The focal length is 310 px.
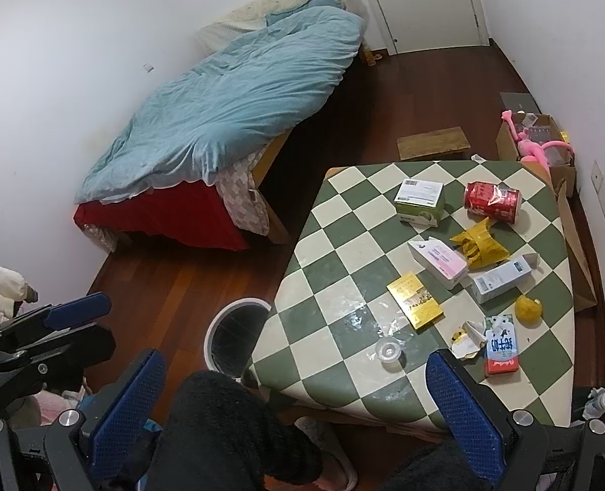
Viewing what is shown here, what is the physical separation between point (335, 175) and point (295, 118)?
1.434ft

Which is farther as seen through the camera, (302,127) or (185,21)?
(185,21)

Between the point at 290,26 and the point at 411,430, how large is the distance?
2.485m

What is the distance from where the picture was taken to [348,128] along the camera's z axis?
1747 millimetres

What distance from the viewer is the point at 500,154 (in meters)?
1.063

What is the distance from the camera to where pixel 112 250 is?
195.6cm

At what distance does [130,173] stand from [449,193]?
4.182ft

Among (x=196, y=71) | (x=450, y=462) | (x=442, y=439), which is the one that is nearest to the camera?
(x=450, y=462)

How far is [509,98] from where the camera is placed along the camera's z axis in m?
1.220

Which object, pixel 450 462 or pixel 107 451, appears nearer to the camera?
pixel 107 451

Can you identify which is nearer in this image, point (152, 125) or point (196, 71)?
point (152, 125)

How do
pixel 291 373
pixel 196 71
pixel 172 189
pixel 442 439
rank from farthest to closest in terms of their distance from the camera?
pixel 196 71 > pixel 172 189 > pixel 291 373 > pixel 442 439

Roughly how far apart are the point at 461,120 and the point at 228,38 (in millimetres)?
2221

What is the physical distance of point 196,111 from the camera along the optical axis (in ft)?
4.642

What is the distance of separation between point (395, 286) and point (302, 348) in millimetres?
197

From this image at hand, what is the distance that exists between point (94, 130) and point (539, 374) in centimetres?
258.1

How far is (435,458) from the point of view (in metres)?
0.327

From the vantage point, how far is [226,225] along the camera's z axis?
1.223 meters

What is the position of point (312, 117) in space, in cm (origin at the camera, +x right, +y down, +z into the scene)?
(6.8, -86.8, 199.1)

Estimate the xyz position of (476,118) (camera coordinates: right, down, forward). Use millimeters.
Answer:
(928, -688, 1377)

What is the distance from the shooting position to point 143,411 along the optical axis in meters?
0.101

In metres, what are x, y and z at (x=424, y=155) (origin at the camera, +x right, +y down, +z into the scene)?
(0.446, -0.334, 1.046)

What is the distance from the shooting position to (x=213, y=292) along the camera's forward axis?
1.360 m
